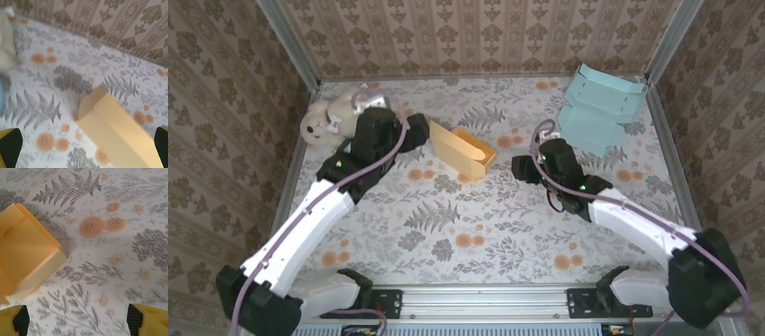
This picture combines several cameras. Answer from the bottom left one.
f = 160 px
Find the left/right offset of the paper box @ (x=6, y=259) relative to the tips of the gripper. Measure in centimeters.
Answer:
13.5 cm to the left
Going 40 cm along the direction the fingers point: short of the paper box @ (x=6, y=259) still? Reply YES or NO.
Answer:
NO
